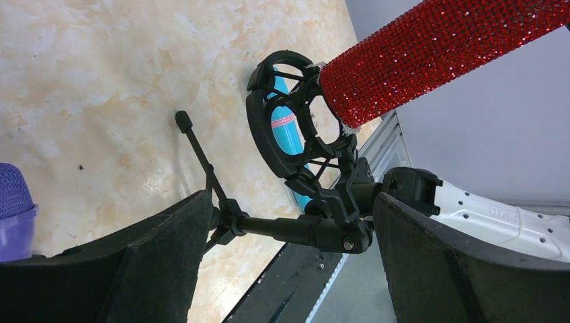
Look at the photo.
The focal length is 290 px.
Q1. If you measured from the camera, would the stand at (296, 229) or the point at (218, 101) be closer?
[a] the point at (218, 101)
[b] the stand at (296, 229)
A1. b

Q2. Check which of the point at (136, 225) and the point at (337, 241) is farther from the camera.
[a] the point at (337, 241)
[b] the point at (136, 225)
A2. a

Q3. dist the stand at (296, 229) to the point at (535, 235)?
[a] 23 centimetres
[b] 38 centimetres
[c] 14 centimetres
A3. b

